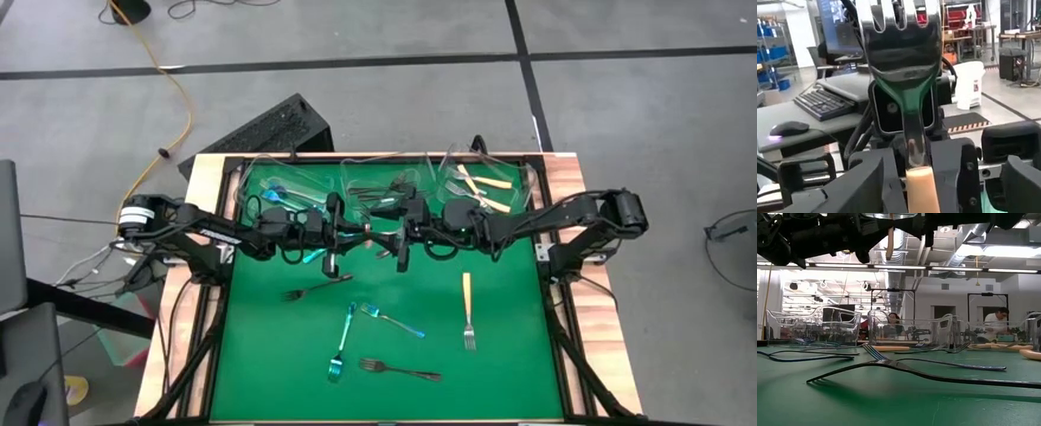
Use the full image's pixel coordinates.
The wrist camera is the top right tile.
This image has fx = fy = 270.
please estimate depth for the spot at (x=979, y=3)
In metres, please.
Approximately 5.149 metres.
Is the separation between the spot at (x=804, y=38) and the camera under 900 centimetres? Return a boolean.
True
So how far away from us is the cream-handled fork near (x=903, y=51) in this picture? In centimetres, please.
11.1 centimetres or so.
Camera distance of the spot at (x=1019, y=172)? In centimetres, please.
About 8.8 centimetres from the camera.
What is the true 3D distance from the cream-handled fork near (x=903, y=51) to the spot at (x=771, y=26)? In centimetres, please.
Just about 570.0 centimetres.
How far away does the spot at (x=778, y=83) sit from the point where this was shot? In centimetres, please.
It's about 485.0 centimetres away.
